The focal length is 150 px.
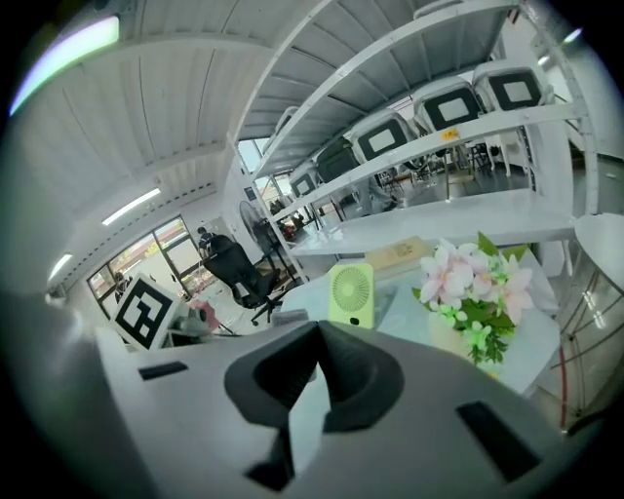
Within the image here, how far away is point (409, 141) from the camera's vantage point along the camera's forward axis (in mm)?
555

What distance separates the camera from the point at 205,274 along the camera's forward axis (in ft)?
10.98

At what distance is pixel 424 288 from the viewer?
15.9 centimetres

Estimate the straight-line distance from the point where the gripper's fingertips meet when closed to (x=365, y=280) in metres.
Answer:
0.26

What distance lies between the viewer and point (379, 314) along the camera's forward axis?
34.6 centimetres

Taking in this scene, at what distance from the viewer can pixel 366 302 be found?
323 millimetres

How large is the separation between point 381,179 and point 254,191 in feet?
12.72

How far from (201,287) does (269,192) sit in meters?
3.54

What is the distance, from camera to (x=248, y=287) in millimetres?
1332

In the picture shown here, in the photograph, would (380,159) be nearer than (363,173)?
Yes

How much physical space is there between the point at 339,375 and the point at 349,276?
0.31 meters

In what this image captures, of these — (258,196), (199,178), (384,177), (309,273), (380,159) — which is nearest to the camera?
(380,159)

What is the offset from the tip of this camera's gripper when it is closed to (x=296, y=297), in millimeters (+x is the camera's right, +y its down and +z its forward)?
(-83, 161, 490)

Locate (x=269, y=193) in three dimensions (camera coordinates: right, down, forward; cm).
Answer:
(-162.8, -179.3, 462.0)

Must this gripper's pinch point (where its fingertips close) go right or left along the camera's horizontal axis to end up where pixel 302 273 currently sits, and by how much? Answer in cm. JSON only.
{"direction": "left", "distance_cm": 15.5}

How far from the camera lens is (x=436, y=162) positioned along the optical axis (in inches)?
126.38

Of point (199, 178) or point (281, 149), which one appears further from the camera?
point (199, 178)

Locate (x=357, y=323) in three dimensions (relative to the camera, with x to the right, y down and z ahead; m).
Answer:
(0.094, 0.184, 0.327)

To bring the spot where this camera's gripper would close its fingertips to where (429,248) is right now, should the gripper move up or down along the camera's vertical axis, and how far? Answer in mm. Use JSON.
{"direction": "up", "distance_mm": 50}

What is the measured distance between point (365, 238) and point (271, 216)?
2.859 feet

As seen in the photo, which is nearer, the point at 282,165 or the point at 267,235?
the point at 282,165

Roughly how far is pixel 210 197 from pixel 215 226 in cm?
89.8

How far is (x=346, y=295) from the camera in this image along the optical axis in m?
0.36

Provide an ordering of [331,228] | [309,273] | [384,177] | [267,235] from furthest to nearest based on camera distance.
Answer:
1. [384,177]
2. [309,273]
3. [267,235]
4. [331,228]

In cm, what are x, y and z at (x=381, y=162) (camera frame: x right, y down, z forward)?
(25.6, -34.4, 52.1)

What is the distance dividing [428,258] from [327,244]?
965 millimetres

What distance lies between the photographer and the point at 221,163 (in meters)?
2.58
